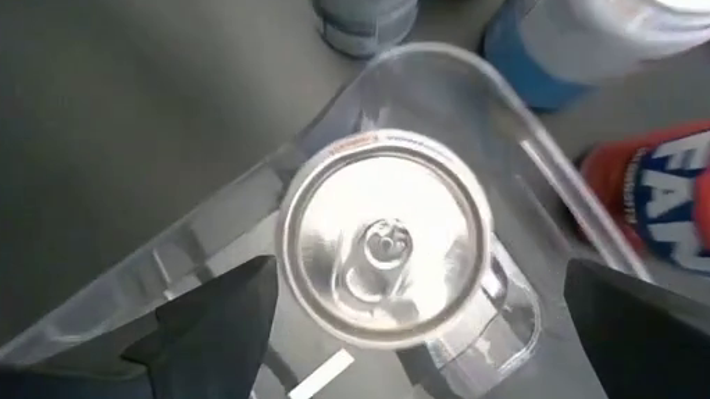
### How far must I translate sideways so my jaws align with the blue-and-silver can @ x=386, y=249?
1 cm left

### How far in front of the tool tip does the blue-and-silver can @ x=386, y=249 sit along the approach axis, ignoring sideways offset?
1 cm

